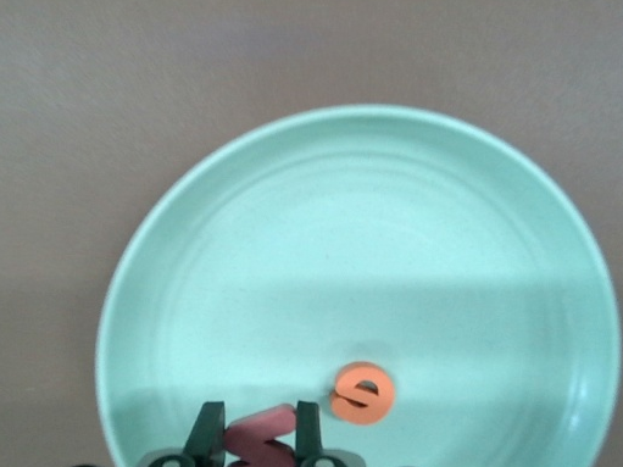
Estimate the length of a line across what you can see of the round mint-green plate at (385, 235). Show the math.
Actual size ~ 19.0 cm
Edge pixels: (119, 268), (618, 348)
Size in the image = sqrt((618 - 119)**2 + (348 - 268)**2) = 505 px
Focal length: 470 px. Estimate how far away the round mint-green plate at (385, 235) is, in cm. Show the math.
Distance from the camera = focal length * actual size / size in the image = 470 * 19.0 / 505 = 17.7 cm
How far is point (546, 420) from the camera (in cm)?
19.6
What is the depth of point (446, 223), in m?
0.19
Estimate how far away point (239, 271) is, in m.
0.19
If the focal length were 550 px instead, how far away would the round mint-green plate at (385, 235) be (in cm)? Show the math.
Distance from the camera = focal length * actual size / size in the image = 550 * 19.0 / 505 = 20.7 cm
